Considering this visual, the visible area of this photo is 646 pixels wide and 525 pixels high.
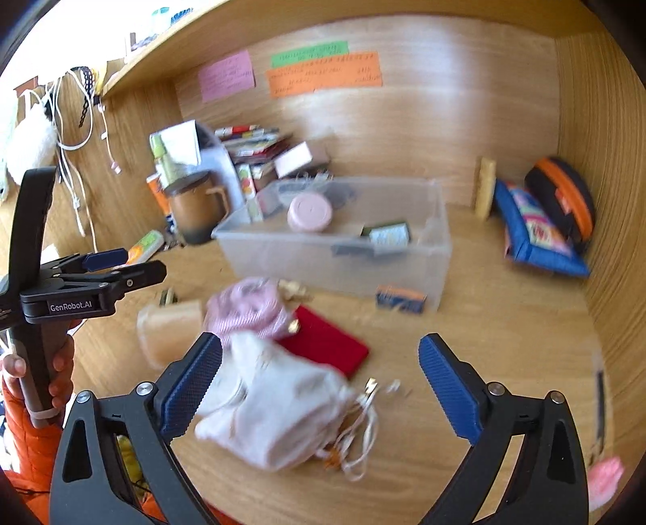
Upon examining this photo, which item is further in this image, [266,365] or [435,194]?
[435,194]

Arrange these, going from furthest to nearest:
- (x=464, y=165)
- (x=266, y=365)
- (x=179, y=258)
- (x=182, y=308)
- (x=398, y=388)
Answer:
1. (x=179, y=258)
2. (x=464, y=165)
3. (x=182, y=308)
4. (x=398, y=388)
5. (x=266, y=365)

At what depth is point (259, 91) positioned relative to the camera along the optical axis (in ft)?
1.268

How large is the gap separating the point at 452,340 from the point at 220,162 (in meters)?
0.419

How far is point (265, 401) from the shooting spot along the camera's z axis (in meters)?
0.122

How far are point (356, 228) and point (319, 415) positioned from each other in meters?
0.293

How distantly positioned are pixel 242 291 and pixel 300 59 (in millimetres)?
398

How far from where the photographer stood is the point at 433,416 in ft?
0.498

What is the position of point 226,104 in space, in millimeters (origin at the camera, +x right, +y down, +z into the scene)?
(-198, -349, 424)

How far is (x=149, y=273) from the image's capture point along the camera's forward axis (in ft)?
0.521

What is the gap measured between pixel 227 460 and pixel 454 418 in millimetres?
174

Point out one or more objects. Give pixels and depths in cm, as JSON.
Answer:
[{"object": "white drawstring bag", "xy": [275, 404], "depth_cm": 12.1}, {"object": "red pouch", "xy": [323, 343], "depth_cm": 20.6}]

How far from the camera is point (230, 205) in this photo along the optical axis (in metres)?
0.431

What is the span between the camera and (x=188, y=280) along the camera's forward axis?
339 mm

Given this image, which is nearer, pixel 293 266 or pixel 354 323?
pixel 354 323

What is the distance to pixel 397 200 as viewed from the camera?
33.2 centimetres

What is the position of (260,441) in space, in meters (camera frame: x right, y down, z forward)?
(-0.032, 0.096, 0.111)

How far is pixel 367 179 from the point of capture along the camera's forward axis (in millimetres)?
330
